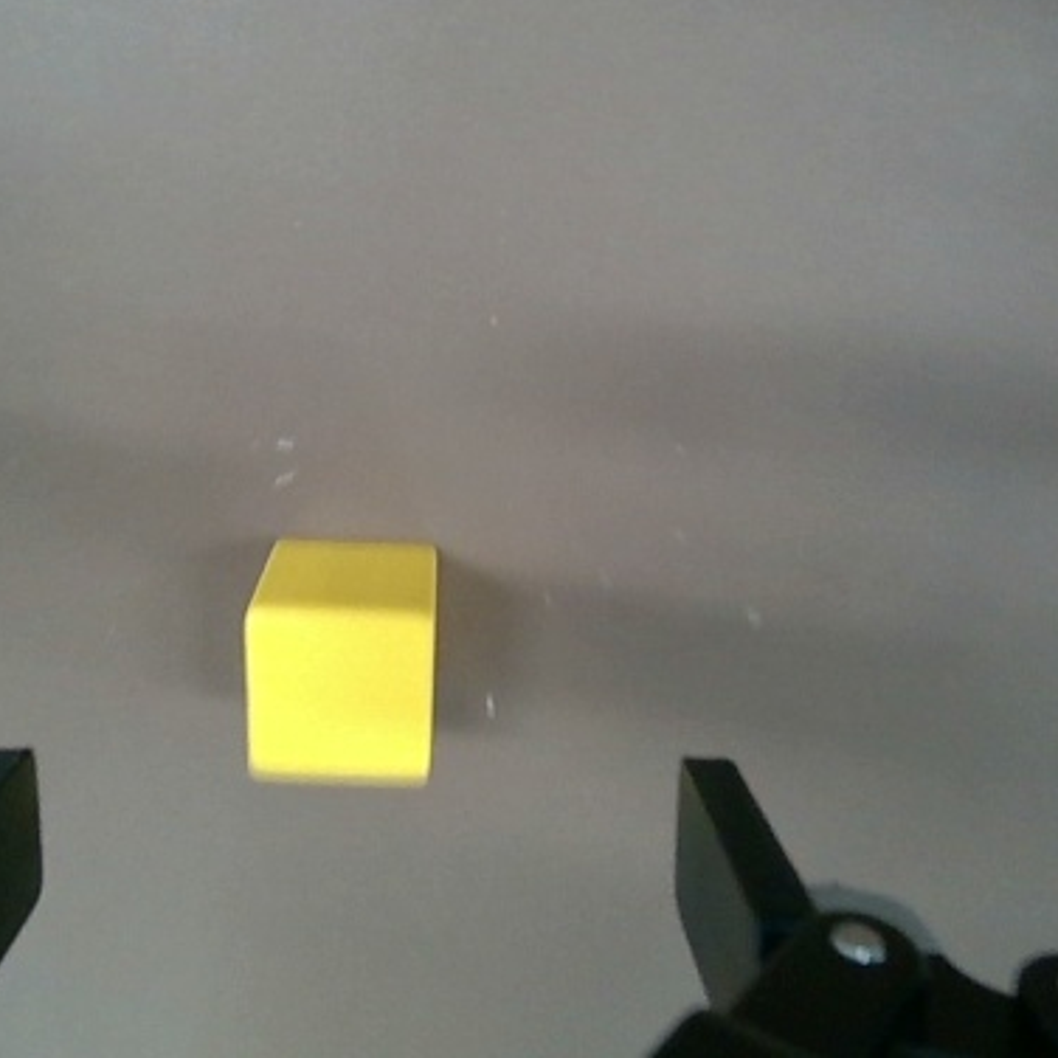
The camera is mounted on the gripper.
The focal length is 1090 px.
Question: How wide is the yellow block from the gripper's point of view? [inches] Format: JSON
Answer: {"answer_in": 2.0}

